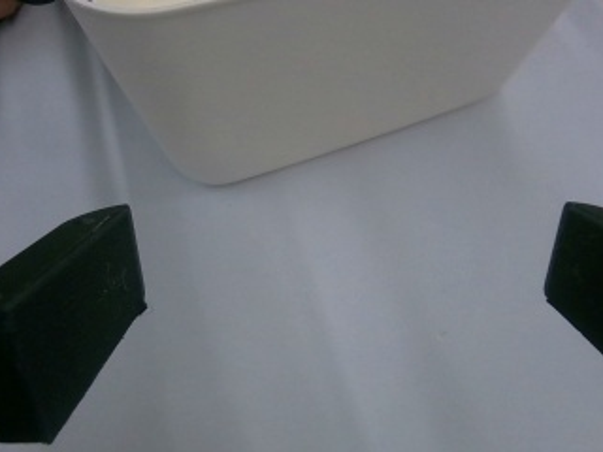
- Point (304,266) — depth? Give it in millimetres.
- 250 millimetres.
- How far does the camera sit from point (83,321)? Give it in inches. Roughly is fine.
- 3 inches.
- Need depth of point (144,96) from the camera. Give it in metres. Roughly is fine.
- 0.17 metres.
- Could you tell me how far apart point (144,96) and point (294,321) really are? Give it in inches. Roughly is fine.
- 6 inches.
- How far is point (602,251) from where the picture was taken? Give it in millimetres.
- 74 millimetres.
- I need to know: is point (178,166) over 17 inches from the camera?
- No.
